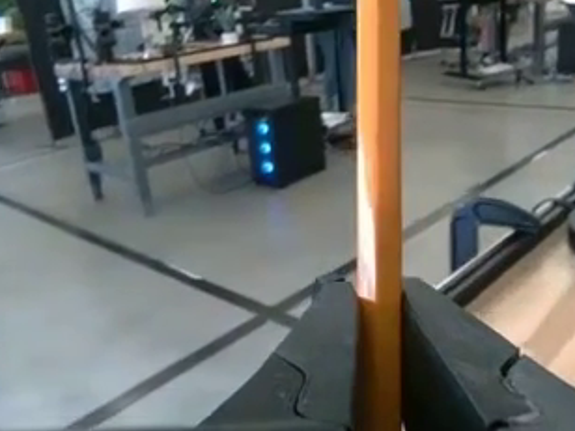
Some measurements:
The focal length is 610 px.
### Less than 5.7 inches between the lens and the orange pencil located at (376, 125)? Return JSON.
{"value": true}

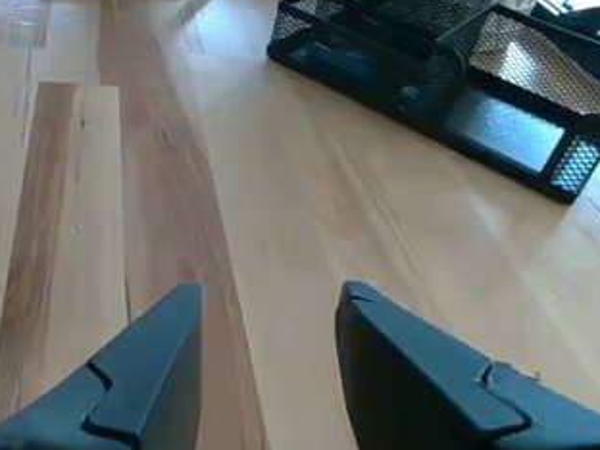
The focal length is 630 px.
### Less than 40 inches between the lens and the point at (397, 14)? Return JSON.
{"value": true}

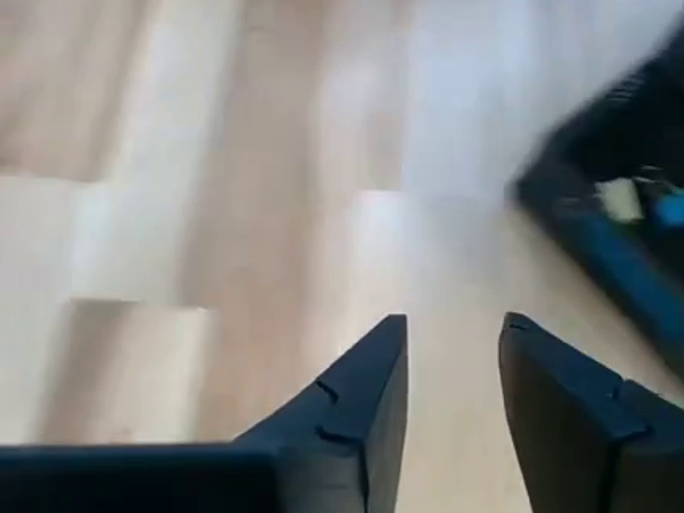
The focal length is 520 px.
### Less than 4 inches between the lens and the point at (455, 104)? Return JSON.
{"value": false}

